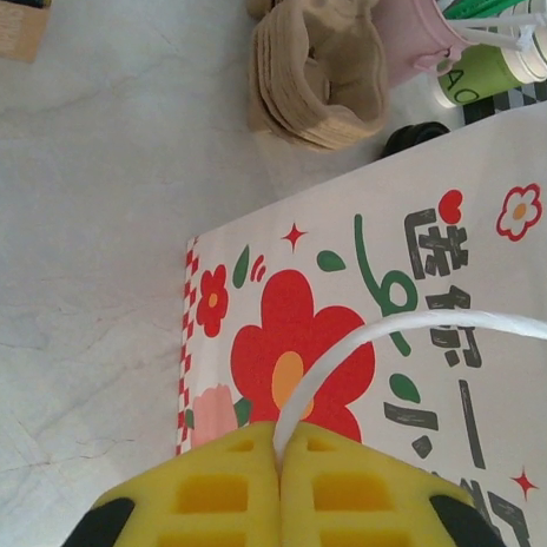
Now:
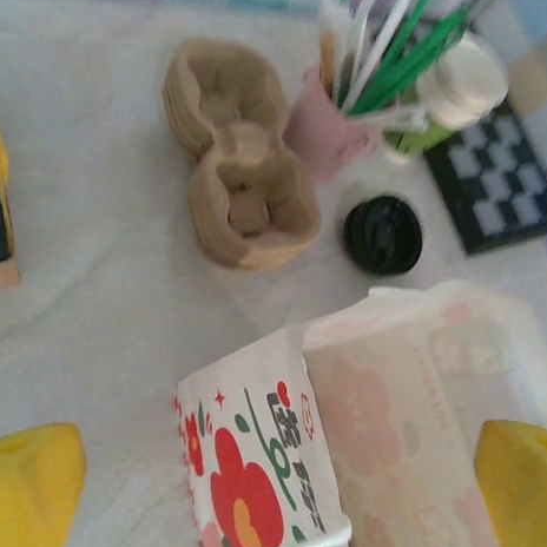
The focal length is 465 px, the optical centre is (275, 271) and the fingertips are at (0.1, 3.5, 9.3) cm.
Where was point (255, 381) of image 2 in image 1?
[386, 201]
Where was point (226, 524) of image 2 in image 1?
[253, 383]
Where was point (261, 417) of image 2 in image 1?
[376, 248]
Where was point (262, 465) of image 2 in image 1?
[354, 306]
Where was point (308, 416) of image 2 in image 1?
[526, 210]
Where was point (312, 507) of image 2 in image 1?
[461, 340]
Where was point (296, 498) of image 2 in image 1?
[415, 339]
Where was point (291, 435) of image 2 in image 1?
[443, 260]
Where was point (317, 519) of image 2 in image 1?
[465, 353]
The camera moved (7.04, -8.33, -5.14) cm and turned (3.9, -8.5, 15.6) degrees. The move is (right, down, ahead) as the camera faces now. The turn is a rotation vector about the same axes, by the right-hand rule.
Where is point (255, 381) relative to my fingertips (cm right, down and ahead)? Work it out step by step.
In image 1: (386, 201)
Lens distortion: small
Without the rotation = (386, 201) rotated by (-3.9, 8.5, -15.6) degrees = (440, 193)
Shift in y = 193 - 381 = -188 px
Pixels from centre = 193 - 271 = -78 px
Depth = (focal length × move down - pixels from centre × move ahead) / shift = (465 × (-8.33) - (-78) × (-5.14)) / (-188) = (-3873.45 - 400.92) / (-188) = -4274.37 / (-188) = 22.7 cm
Right of the camera = (x - centre x) × depth / focal length = (255 - 275) × 22.7 / 465 = -1.0 cm
Down from the camera = (y - centre y) × depth / focal length = (381 - 271) × 22.7 / 465 = 5.4 cm
From the fingertips = (right, down, depth) - fingertips = (-1.0, 5.4, 22.7) - (0.1, 3.5, 9.3) = (-1.1, 1.9, 13.4) cm
If I closed now, would that point be between the fingertips? no
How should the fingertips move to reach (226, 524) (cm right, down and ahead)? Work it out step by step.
In image 1: (253, 383)
Lens distortion: small
Without the rotation = (253, 383) rotated by (-3.9, 8.5, -15.6) degrees = (358, 410)
Shift in x = 358 - 226 = 132 px
Pixels from centre = 358 - 275 = 83 px
Depth = (focal length × move right - pixels from centre × move ahead) / shift = (465 × 7.04 - 83 × (-5.14)) / 132 = (3273.6 - (-426.62)) / 132 = 3700.22 / 132 = 28.0 cm
Right of the camera ≈ -2.9 cm
Down from the camera ≈ 15.4 cm
From the fingertips = (right, down, depth) - fingertips = (-2.9, 15.4, 28.0) - (0.1, 3.5, 9.3) = (-3.0, 11.9, 18.7) cm
If I closed now, would that point be between the fingertips? no
